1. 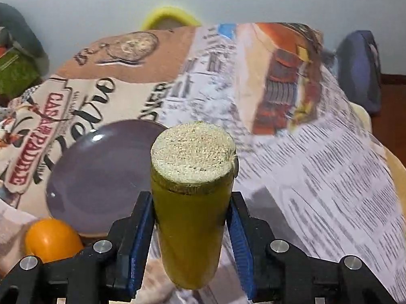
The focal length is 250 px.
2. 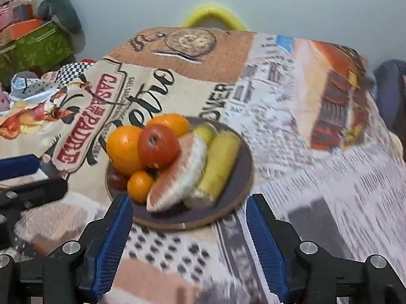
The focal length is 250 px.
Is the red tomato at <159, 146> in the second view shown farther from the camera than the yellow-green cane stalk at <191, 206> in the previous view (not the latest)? Yes
